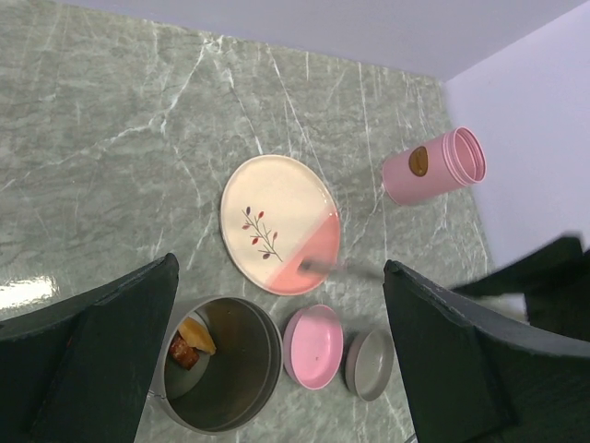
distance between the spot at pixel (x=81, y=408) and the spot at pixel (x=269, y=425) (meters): 0.431
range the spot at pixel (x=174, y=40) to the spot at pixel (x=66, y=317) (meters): 0.511
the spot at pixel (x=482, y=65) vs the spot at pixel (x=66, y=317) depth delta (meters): 0.841
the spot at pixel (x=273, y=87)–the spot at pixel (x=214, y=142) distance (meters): 0.163
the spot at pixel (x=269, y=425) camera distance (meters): 0.459
